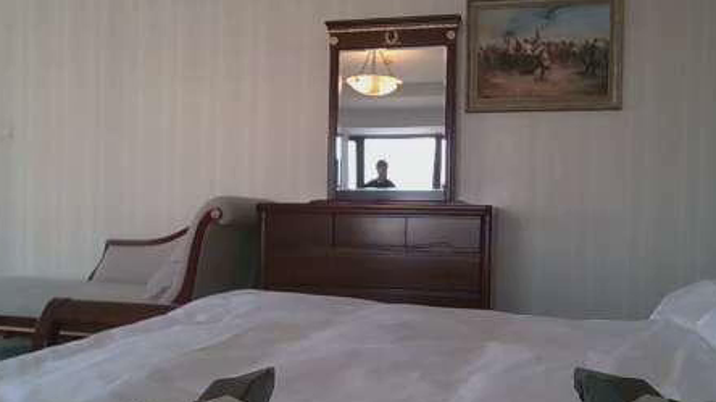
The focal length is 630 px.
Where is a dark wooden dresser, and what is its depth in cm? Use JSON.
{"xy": [408, 254], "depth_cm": 296.8}
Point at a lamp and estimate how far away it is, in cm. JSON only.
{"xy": [368, 81], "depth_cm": 343.1}
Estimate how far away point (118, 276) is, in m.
3.673
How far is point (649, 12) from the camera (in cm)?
315.8
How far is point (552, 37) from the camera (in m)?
3.255
